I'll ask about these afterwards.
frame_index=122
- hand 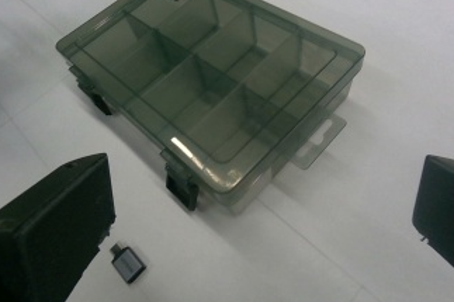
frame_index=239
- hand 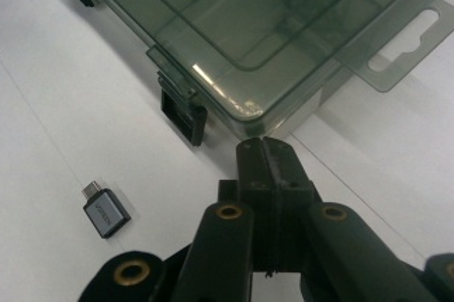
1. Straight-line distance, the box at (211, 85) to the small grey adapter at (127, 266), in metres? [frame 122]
About 0.145 m, straight-line.
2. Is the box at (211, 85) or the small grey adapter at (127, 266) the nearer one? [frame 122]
The small grey adapter is the nearer one.
